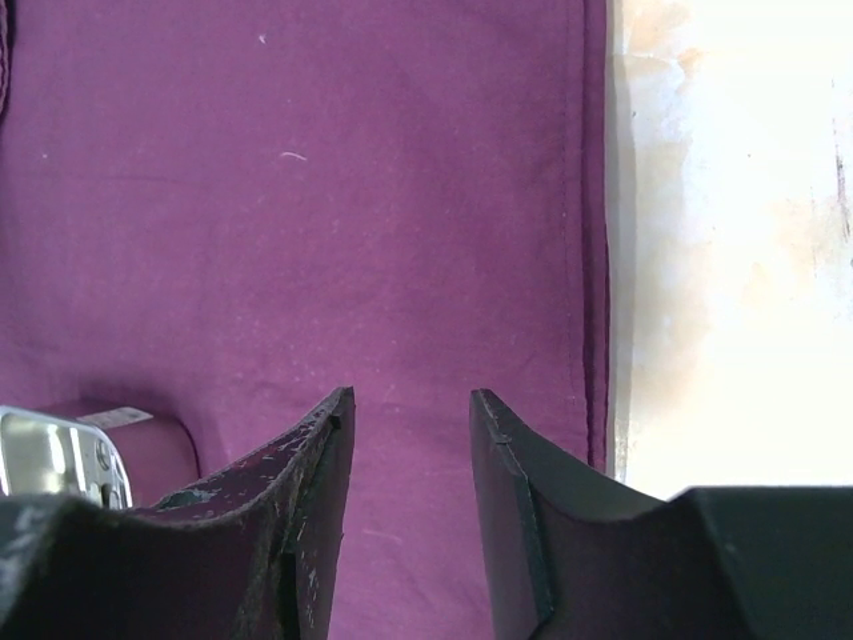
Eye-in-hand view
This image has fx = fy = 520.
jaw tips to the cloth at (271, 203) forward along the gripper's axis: 118 mm
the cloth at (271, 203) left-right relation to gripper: left
